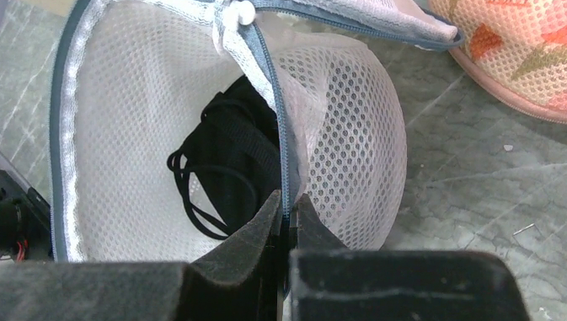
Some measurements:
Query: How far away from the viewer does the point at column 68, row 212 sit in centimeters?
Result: 19.6
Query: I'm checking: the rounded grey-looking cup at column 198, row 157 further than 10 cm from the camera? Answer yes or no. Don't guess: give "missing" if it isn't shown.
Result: missing
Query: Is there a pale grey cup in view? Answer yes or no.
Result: No.
